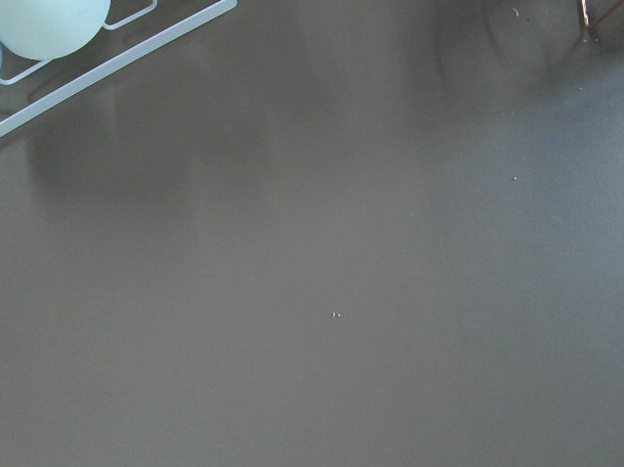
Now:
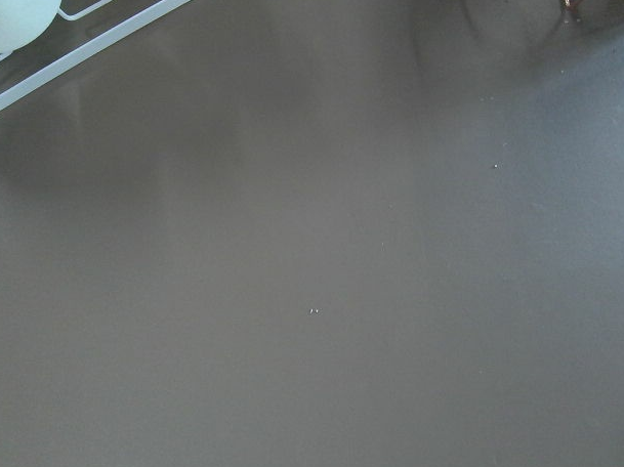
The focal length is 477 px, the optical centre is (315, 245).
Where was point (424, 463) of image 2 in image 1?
[441, 466]
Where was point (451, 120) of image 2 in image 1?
[472, 133]
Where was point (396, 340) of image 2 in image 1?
[415, 345]
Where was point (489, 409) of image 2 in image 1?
[505, 415]
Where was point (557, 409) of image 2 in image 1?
[572, 417]
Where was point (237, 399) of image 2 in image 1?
[259, 399]
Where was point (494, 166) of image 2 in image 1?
[513, 178]
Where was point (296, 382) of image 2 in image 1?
[317, 383]
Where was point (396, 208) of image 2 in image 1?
[417, 217]
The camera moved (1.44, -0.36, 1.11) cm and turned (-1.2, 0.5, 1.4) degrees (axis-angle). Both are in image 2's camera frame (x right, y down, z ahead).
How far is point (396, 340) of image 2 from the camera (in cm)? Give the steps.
Same point in image 1: (415, 345)
Lens distortion: small
Corrected for the turn = (415, 345) rotated by (1.2, -0.5, -1.4) degrees = (413, 332)
Disparity in x = 413 − 396 = 17 px
Pixels from centre = 413 − 315 = 98 px
Depth = (focal length × move right − pixels from centre × move ahead) ÷ disparity = (477 × 1.44 − 98 × 1.11) ÷ 17 = (686.88 − 108.78) ÷ 17 = 578.1 ÷ 17 = 34.0 cm
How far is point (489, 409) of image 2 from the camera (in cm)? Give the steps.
Same point in image 1: (505, 415)
Lens distortion: small
Corrected for the turn = (505, 415) rotated by (1.2, -0.5, -1.4) degrees = (503, 399)
Disparity in x = 503 − 489 = 14 px
Pixels from centre = 503 − 315 = 188 px
Depth = (focal length × move right − pixels from centre × move ahead) ÷ disparity = (477 × 1.44 − 188 × 1.11) ÷ 14 = (686.88 − 208.68) ÷ 14 = 478.2 ÷ 14 = 34.2 cm
